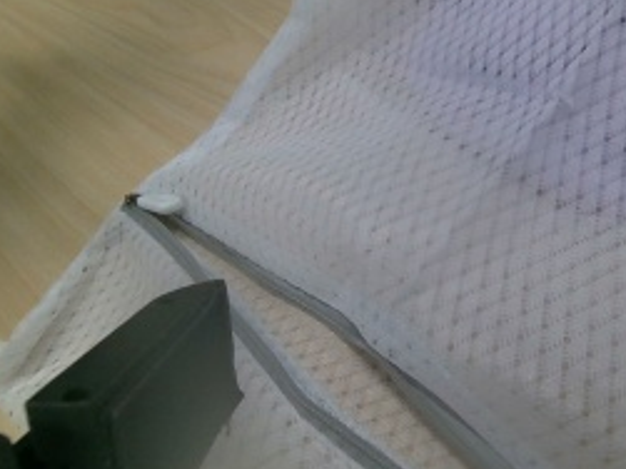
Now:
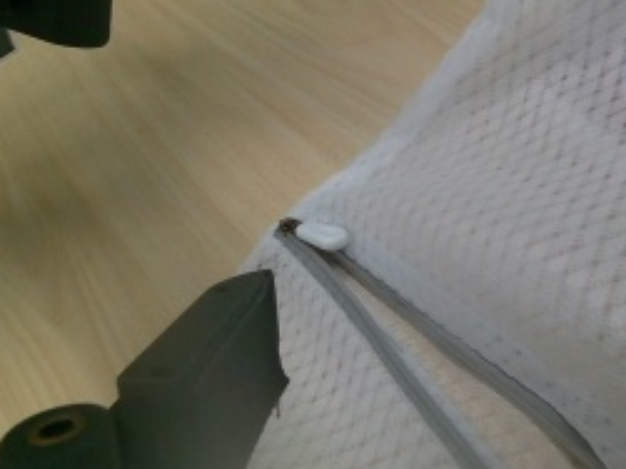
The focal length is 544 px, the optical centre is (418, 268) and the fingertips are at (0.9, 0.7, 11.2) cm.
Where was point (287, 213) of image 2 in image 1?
[133, 190]
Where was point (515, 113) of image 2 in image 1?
[320, 94]
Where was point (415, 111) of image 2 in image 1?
[242, 98]
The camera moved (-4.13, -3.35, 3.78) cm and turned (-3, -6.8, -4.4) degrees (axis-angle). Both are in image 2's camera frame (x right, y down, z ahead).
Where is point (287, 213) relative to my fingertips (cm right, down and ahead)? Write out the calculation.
Match in image 1: (133, 190)
Lens distortion: small
Corrected for the turn = (133, 190) rotated by (3, 6.8, 4.4) degrees = (216, 147)
Shift in x = 216 - 287 = -71 px
Pixels from centre = 216 - 418 = -202 px
Depth = (focal length · move right - pixels from centre · move ahead) / shift = (544 · (-4.13) - (-202) · 3.78) / (-71) = (-2246.72 - (-763.56)) / (-71) = -1483.16 / (-71) = 20.9 cm
Right of the camera = (x - centre x) · depth / focal length = (287 - 418) · 20.9 / 544 = -5.0 cm
Down from the camera = (y - centre y) · depth / focal length = (213 - 268) · 20.9 / 544 = -2.1 cm
From the fingertips = (right, down, depth) - fingertips = (-5.0, -2.1, 20.9) - (0.9, 0.7, 11.2) = (-5.9, -2.8, 9.7) cm
Between the fingers? no
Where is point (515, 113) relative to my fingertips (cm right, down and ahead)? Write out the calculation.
Match in image 1: (320, 94)
Lens distortion: small
Corrected for the turn = (320, 94) rotated by (3, 6.8, 4.4) degrees = (399, 60)
Shift in x = 399 - 515 = -116 px
Pixels from centre = 399 - 418 = -19 px
Depth = (focal length · move right - pixels from centre · move ahead) / shift = (544 · (-4.13) - (-19) · 3.78) / (-116) = (-2246.72 - (-71.82)) / (-116) = -2174.9 / (-116) = 18.7 cm
Right of the camera = (x - centre x) · depth / focal length = (515 - 418) · 18.7 / 544 = 3.3 cm
Down from the camera = (y - centre y) · depth / focal length = (113 - 268) · 18.7 / 544 = -5.3 cm
From the fingertips = (right, down, depth) - fingertips = (3.3, -5.3, 18.7) - (0.9, 0.7, 11.2) = (2.4, -6.0, 7.5) cm
Between the fingers? no
